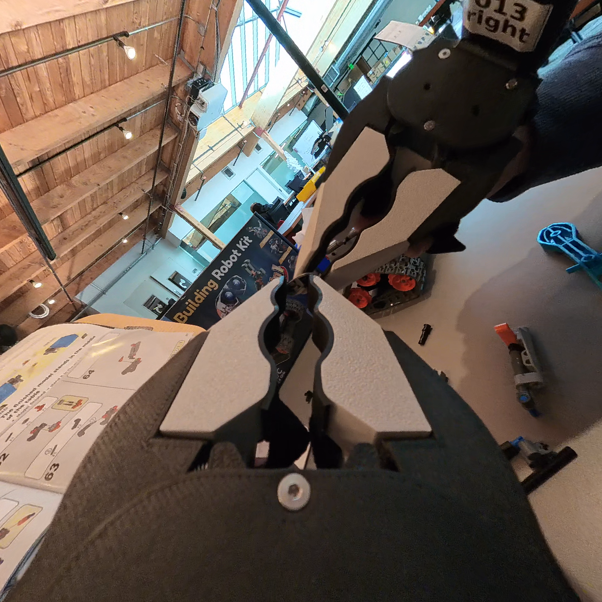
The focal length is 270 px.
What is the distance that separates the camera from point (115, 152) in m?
4.471

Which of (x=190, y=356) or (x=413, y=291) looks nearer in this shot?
(x=190, y=356)

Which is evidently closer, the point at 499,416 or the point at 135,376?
the point at 499,416

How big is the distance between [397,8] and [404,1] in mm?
125

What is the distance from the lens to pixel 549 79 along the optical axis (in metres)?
0.183

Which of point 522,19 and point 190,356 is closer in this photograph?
point 190,356

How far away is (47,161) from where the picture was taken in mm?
3343

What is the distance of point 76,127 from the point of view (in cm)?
310.9

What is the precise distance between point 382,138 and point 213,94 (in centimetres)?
496.8

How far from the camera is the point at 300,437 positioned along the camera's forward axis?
0.312 meters

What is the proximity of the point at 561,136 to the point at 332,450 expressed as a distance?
1.045ft

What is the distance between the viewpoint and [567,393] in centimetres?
17.2

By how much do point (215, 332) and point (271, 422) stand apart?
246mm

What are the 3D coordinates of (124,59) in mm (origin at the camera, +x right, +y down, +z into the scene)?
(-2205, -3014, 3359)

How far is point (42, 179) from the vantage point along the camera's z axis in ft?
11.709

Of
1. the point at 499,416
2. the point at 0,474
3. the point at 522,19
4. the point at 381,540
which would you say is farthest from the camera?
the point at 0,474

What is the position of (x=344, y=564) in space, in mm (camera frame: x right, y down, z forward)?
(7, 41, 40)

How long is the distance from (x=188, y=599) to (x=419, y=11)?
667.7 centimetres

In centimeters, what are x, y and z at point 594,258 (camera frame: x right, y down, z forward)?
(21.6, -3.1, 20.0)

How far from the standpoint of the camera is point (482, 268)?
0.981ft

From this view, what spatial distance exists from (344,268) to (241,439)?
0.366 ft

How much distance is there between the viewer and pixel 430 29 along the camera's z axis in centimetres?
205.7

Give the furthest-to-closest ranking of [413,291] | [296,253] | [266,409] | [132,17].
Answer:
[132,17]
[296,253]
[413,291]
[266,409]
